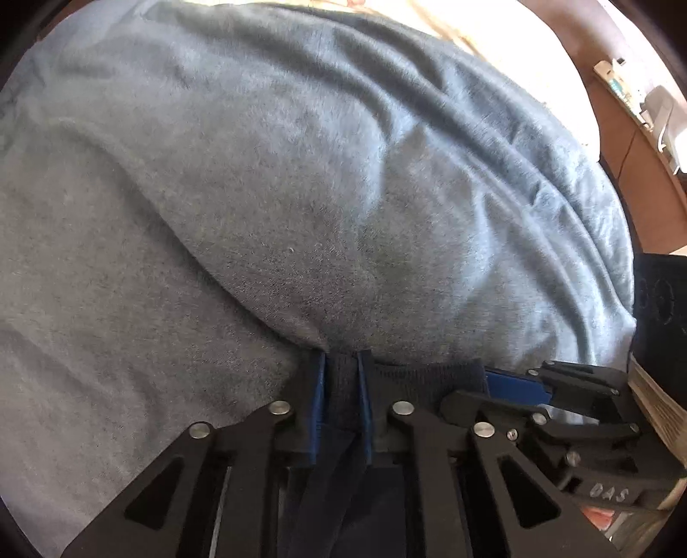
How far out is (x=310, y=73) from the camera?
14.0cm

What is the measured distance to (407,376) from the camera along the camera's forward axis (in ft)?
0.351

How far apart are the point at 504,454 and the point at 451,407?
0.043m

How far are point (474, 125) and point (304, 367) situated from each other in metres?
0.199

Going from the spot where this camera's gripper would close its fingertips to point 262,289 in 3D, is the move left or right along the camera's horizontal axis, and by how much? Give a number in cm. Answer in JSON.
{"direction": "left", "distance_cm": 3.2}

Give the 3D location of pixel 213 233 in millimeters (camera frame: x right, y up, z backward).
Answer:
(-55, 25, -103)

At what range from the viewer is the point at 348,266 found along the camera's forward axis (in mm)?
122

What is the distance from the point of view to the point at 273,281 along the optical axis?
0.354 ft

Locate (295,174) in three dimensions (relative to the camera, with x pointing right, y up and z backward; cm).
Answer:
(-2.4, 6.1, -12.6)

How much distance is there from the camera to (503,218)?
156 mm

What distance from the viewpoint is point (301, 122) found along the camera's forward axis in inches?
5.33

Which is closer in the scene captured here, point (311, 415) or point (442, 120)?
point (311, 415)

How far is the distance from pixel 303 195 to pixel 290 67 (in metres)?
0.118

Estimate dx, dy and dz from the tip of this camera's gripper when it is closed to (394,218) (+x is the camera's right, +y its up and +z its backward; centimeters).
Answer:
(2.9, 7.4, -0.7)

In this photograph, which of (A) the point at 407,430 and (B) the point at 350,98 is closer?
(A) the point at 407,430

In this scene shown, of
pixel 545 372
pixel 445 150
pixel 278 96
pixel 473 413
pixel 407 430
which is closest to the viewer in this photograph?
pixel 407 430

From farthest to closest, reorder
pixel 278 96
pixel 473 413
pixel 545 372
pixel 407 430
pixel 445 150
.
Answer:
1. pixel 445 150
2. pixel 278 96
3. pixel 545 372
4. pixel 473 413
5. pixel 407 430

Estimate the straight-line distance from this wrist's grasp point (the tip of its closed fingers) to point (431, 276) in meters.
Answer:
0.065

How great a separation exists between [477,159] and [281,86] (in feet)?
0.494

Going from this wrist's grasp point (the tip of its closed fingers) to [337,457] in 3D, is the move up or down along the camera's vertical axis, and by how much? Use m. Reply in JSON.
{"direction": "down", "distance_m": 0.033}

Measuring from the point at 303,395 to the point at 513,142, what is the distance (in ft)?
0.791

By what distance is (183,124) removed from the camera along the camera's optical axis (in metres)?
0.112

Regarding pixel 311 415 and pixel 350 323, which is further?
pixel 350 323

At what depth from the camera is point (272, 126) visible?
0.129 metres

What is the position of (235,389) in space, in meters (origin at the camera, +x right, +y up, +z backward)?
(-0.042, -0.039, -0.095)

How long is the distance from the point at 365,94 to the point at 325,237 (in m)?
0.116

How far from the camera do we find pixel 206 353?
0.094 meters
